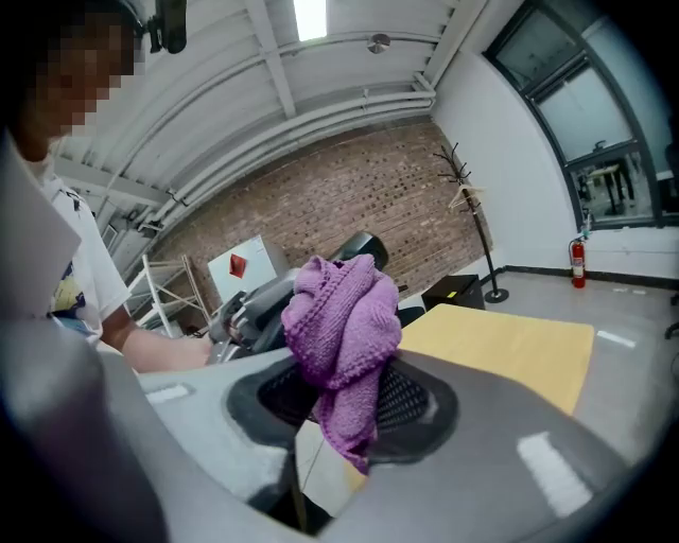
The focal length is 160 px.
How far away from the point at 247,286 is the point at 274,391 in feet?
4.035

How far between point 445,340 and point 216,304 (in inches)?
90.69

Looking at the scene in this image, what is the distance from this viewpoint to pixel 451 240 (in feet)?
5.755

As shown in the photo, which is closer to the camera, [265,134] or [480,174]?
[265,134]

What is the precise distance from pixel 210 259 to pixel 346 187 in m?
1.849

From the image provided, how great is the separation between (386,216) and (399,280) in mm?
729

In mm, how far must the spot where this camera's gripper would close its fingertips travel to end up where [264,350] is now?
74

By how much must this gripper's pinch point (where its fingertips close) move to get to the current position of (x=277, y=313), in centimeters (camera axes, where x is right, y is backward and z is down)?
(-5.9, -4.3, -0.9)

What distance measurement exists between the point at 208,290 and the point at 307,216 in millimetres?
1555

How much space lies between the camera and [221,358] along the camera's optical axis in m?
0.120

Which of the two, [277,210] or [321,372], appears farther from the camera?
[277,210]

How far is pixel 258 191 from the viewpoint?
1.629 meters

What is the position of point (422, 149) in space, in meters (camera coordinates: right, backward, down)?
(1.007, -1.663, -1.550)

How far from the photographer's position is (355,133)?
1.631m

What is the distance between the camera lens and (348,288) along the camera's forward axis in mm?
87

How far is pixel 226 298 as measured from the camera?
107.1 cm

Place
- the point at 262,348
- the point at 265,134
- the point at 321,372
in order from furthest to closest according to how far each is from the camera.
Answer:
1. the point at 265,134
2. the point at 262,348
3. the point at 321,372

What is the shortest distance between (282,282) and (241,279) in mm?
1170

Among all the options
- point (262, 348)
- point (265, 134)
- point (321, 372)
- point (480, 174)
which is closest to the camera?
point (321, 372)

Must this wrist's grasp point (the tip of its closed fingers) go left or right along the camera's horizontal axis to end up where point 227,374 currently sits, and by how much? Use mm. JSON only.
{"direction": "left", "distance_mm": 49}

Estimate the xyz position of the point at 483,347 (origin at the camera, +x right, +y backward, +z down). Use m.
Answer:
(0.387, -0.340, 0.218)

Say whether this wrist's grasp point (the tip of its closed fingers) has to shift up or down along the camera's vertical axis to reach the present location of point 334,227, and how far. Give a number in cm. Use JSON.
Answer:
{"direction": "up", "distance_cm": 50.4}

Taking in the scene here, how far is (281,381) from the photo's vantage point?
0.208ft

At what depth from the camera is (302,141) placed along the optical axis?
147.2 centimetres

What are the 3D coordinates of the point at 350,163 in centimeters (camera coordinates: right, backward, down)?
(7.1, -165.3, -121.3)

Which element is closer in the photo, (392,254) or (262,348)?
(262,348)

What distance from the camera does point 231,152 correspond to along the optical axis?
1.197 m
